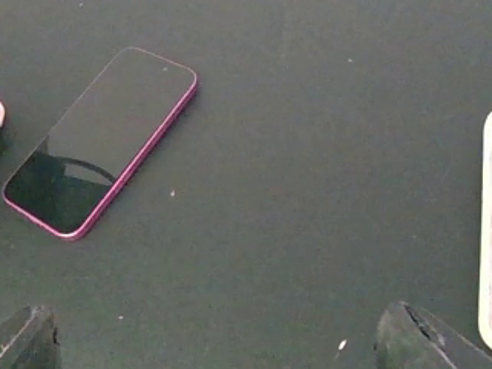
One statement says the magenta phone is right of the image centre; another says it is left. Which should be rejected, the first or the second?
the first
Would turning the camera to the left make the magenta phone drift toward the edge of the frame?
no
